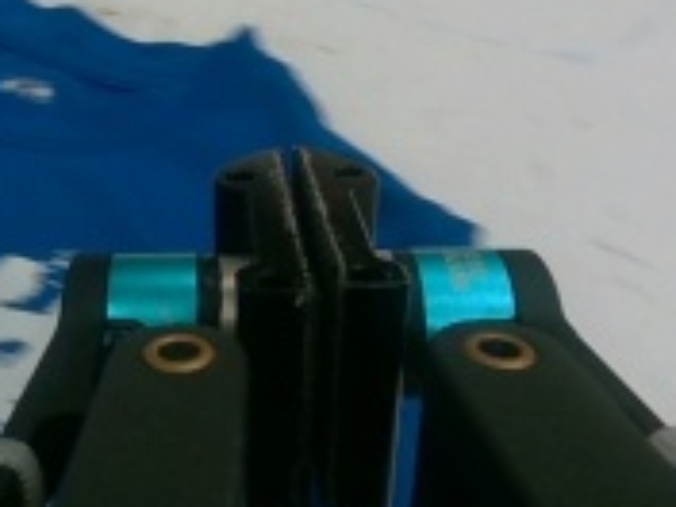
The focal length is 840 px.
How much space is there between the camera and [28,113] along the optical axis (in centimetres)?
24.0

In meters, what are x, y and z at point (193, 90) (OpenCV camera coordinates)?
(-0.043, -0.049, 0.244)

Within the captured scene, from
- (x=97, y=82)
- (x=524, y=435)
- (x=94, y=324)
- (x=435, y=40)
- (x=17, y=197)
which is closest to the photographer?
(x=524, y=435)

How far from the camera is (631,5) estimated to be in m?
0.283

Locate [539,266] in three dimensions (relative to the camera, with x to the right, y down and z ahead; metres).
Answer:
(0.021, 0.001, 0.096)

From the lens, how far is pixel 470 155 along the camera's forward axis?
24.2cm

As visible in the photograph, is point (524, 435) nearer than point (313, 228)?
Yes

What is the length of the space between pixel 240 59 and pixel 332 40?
36 millimetres

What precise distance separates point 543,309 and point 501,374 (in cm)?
2.1

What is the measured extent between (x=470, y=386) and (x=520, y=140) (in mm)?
185

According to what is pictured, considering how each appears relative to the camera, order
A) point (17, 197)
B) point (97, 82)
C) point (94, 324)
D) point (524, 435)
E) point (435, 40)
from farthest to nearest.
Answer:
point (435, 40) > point (97, 82) > point (17, 197) > point (94, 324) > point (524, 435)

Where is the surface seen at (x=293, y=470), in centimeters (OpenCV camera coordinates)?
(-0.5, 2.3, 9.0)

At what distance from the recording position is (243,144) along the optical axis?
232 mm

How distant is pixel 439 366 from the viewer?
74 millimetres

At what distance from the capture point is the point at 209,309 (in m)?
0.087

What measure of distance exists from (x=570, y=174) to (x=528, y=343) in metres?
0.171

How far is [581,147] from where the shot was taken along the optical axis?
245mm

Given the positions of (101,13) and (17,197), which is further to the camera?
(101,13)

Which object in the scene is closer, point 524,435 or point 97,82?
point 524,435

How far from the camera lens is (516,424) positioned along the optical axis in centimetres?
6.7

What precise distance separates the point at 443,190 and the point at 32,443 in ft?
0.579

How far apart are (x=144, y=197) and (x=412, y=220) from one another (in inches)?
2.82

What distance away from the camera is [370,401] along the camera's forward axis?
9.1 centimetres
